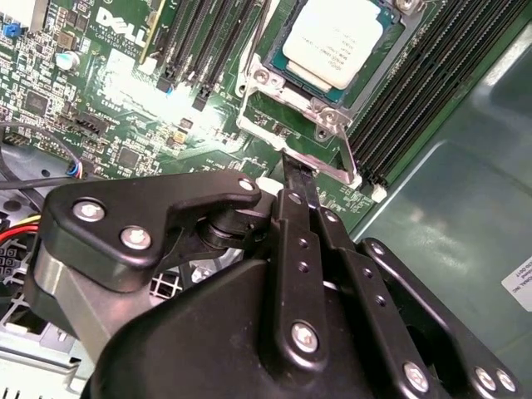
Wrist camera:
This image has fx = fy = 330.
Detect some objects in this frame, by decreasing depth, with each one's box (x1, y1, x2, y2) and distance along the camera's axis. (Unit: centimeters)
- black RAM slot: [376, 0, 527, 176]; 21.4 cm
- black RAM slot: [350, 0, 470, 154]; 20.4 cm
- black RAM slot: [356, 1, 493, 170]; 19.1 cm
- green motherboard: [0, 0, 475, 230]; 18.9 cm
- black RAM slot: [354, 1, 490, 165]; 18.6 cm
- metal CPU socket bracket: [237, 55, 362, 189]; 18.4 cm
- black RAM slot: [187, 0, 234, 79]; 18.2 cm
- black RAM slot: [173, 0, 214, 75]; 17.8 cm
- black RAM slot: [157, 0, 205, 92]; 17.2 cm

